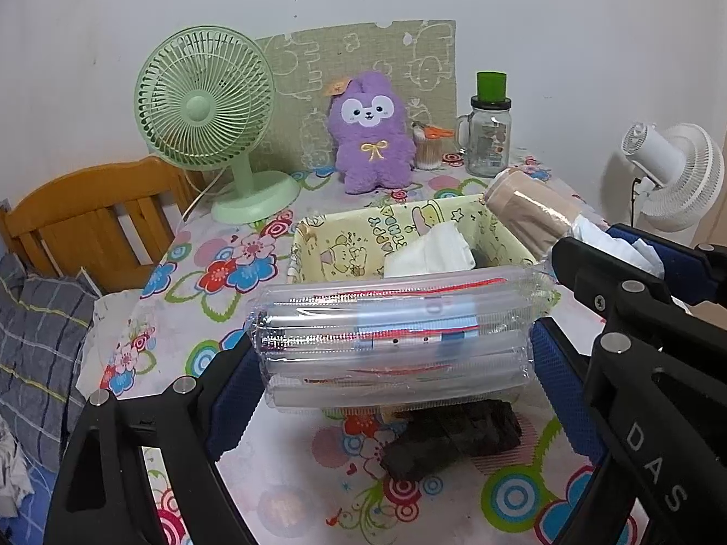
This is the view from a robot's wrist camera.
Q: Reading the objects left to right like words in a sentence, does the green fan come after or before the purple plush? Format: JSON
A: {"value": "before"}
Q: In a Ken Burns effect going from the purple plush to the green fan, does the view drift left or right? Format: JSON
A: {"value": "left"}
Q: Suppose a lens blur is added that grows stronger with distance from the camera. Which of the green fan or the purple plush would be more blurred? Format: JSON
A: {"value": "the purple plush"}
